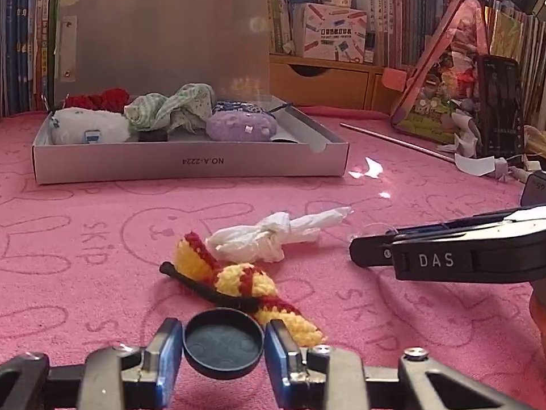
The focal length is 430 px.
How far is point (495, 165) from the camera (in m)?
0.476
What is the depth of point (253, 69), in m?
0.611
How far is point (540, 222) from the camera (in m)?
0.157
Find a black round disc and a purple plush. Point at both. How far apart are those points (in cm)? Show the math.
Black round disc: pixel (223, 341), depth ≈ 15.8 cm
Purple plush: pixel (229, 125), depth ≈ 45.0 cm
Gap in the image plane ≈ 15.5 cm
Depth gap = 45.0 - 15.8 = 29.2 cm
Straight-line distance = √(gap in the image plane² + depth gap²) = √(15.5² + 29.2²) = 33.1 cm
